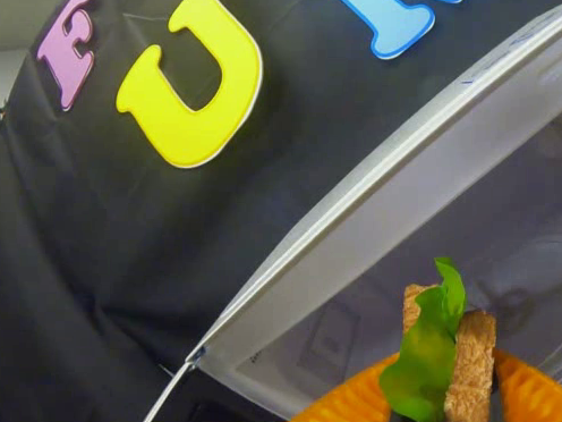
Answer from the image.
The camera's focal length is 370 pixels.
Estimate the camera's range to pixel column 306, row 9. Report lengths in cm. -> 47.7 centimeters, roughly.
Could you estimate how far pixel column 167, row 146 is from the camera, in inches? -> That's 24.9 inches.
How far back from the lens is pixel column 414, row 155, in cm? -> I'd estimate 13.2 centimeters.
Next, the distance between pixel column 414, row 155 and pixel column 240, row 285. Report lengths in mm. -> Close to 570 millimeters.
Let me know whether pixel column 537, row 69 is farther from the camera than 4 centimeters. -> Yep.
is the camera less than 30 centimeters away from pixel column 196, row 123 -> Nope.
